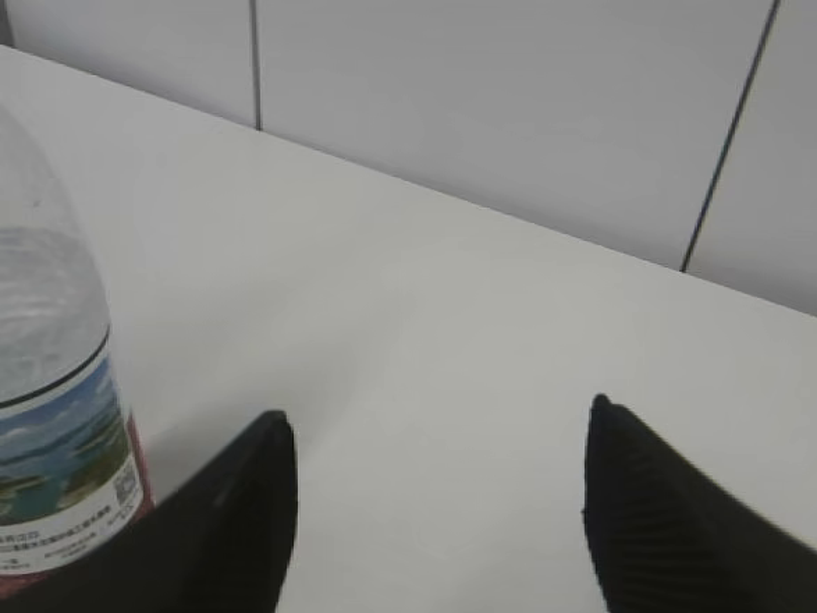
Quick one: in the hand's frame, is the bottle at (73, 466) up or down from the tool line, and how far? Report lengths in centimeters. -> The up/down offset of the bottle at (73, 466) from the tool axis, in the tool frame, is 5.2 cm down.
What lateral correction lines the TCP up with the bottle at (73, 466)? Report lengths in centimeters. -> 10.7 cm to the left to line up with the bottle at (73, 466).
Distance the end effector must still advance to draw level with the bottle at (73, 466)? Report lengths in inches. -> Looks like 2.7 in.
